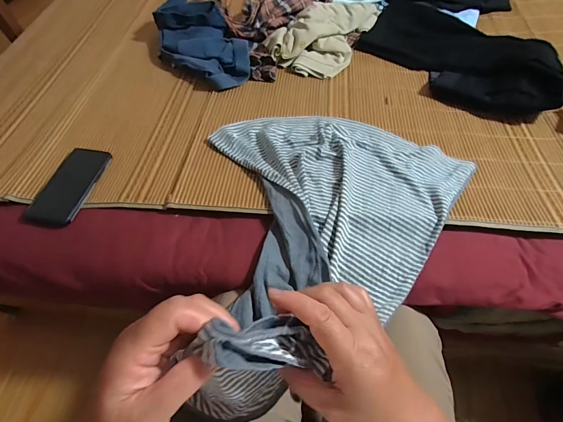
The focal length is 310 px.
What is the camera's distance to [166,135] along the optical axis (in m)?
0.619

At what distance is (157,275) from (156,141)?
0.884ft

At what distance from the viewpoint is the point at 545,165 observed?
565mm

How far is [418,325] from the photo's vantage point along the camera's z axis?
1.511 feet

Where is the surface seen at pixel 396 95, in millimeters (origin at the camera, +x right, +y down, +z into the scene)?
(255, -258, 686)

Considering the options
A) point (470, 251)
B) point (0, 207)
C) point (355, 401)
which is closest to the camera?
point (355, 401)

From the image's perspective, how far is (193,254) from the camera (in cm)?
49.6

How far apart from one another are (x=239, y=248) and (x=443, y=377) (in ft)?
1.137

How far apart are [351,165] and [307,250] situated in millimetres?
183

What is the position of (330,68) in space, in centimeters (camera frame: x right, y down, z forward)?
(11.3, -33.0, 71.6)

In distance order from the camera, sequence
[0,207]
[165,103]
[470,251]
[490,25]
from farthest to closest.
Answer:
[490,25], [165,103], [0,207], [470,251]

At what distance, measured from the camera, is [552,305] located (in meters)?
0.438

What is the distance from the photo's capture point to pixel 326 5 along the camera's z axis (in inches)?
28.96

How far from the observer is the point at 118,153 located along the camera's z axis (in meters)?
0.598

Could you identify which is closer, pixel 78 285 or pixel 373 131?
pixel 78 285

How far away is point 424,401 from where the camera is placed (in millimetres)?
261

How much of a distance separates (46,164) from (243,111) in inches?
14.97

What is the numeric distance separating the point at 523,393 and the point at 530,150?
53.4cm

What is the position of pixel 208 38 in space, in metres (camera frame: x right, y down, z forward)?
(-0.170, -0.405, 0.722)

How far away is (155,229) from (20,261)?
8.59 inches

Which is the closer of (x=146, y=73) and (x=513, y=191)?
(x=513, y=191)

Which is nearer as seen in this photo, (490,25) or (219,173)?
(219,173)

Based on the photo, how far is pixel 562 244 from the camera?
476 millimetres
